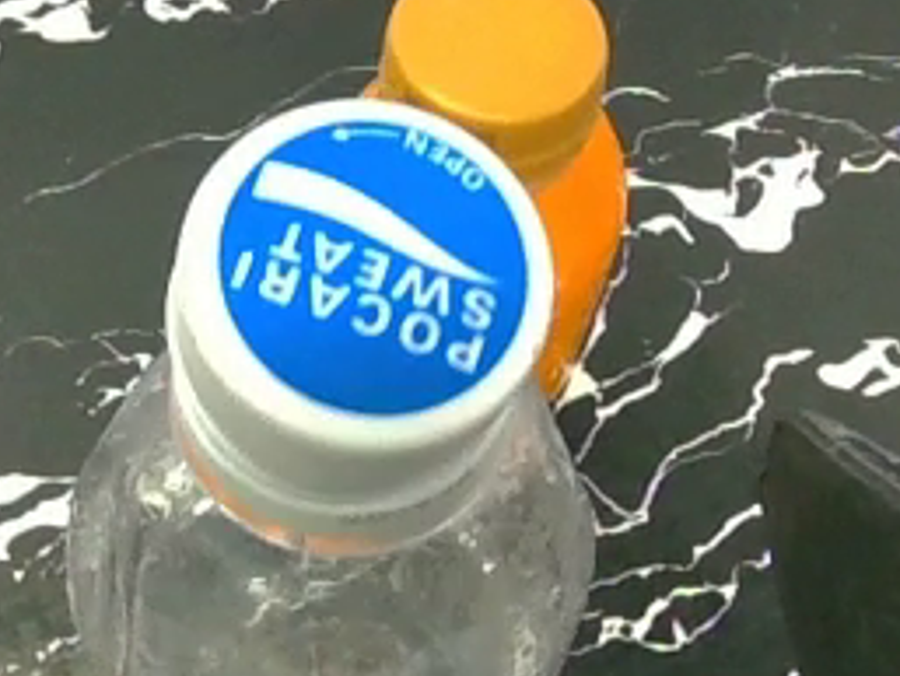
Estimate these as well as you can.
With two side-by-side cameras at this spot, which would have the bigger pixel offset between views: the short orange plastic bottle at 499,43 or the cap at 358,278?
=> the cap
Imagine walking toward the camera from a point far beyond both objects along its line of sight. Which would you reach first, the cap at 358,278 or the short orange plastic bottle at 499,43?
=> the short orange plastic bottle
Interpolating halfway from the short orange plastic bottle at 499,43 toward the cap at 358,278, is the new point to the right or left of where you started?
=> left
